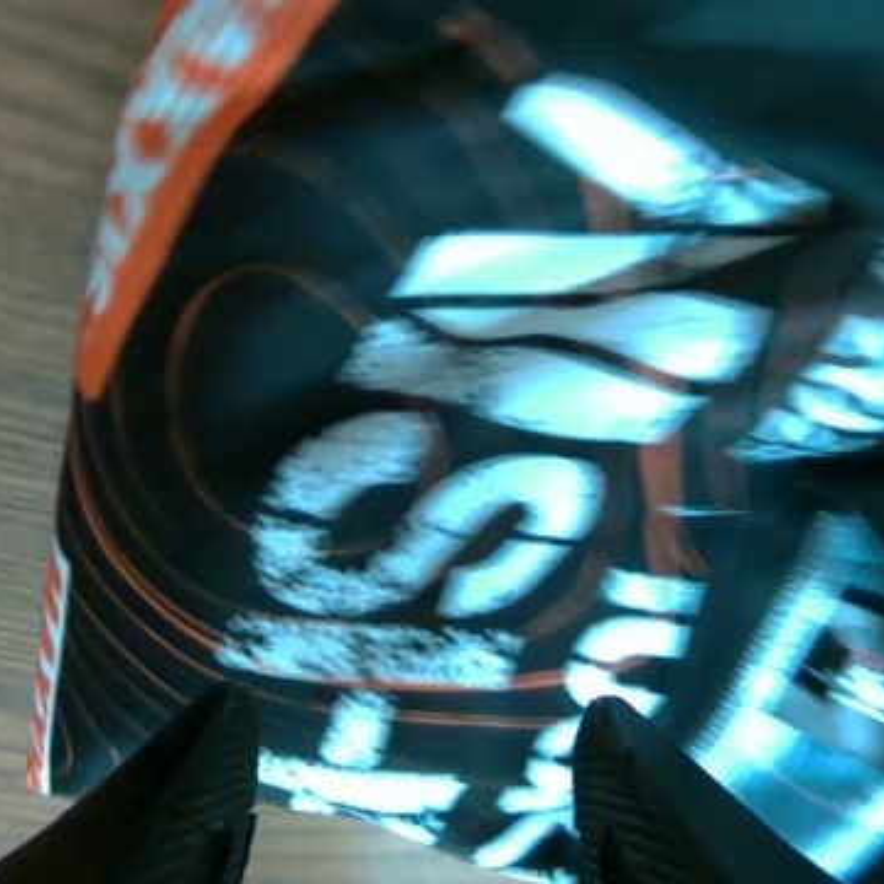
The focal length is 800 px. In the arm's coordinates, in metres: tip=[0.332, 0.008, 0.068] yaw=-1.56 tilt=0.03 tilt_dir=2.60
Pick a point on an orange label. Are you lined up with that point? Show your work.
Orange label: at (232, 40)
Spot straight below the gripper: (422, 490)
Error right in the picture ≈ -0.028 m
Error up in the picture ≈ 0.073 m
Picture right, in the arm's axes = (cos(yaw), sin(yaw)) = (cos(-1.56), sin(-1.56)) = (0.011, -1.000)
Picture up, in the arm's axes = (-sin(yaw), cos(yaw)) = (1.000, 0.011)
Move = error right · picture right + error up · picture up = -0.028 · (0.011, -1.000) + 0.073 · (1.000, 0.011) = (0.073, 0.029) m
Target = tip + move = (0.332, 0.008) + (0.073, 0.029) = (0.405, 0.037) m
Length of the move = √(0.073² + 0.029²) = 0.079 m
Lined up (within 0.02 m)? 0.079 ≥ 0.02, so no
